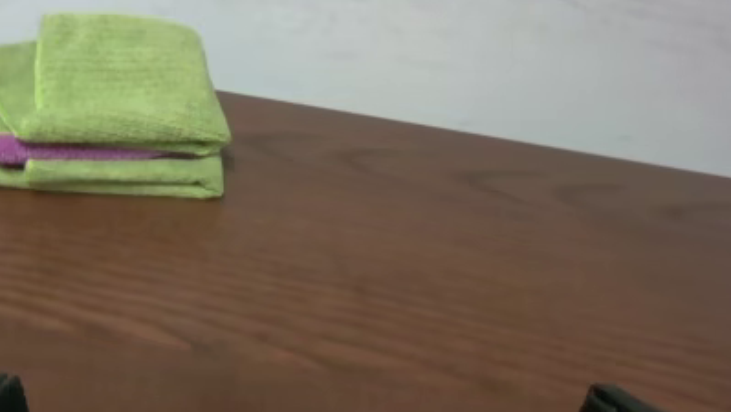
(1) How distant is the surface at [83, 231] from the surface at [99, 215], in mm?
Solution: approximately 22 mm
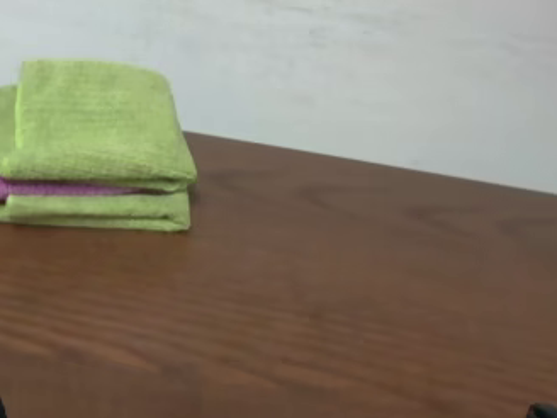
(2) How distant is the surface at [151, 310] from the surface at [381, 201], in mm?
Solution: approximately 282 mm
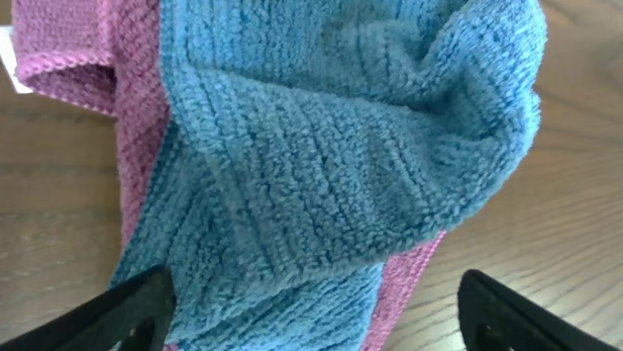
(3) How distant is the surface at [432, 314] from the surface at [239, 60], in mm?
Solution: approximately 155 mm
